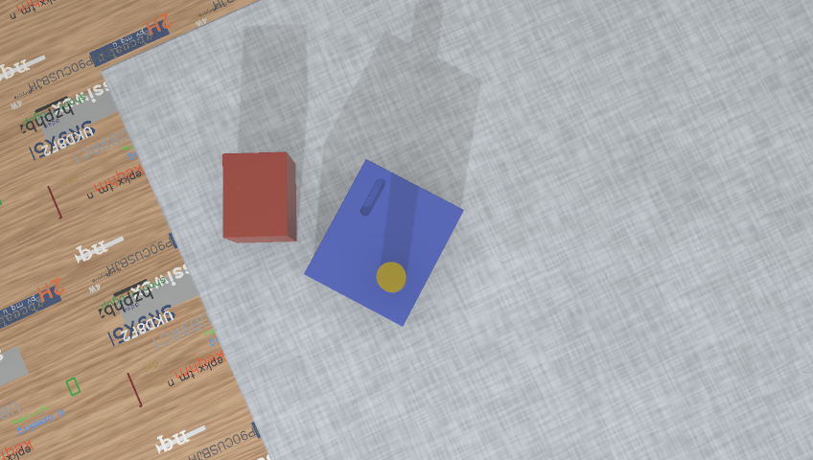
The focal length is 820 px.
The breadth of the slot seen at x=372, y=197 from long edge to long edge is 0.8 centimeters.
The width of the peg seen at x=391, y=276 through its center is 2.1 centimeters.
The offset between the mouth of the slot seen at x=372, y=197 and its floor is 0.3 centimeters.
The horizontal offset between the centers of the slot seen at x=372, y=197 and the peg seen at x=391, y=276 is 6.5 centimeters.
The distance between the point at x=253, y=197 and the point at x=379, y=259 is 10.9 centimeters.
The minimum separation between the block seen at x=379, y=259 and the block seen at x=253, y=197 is 2.5 centimeters.
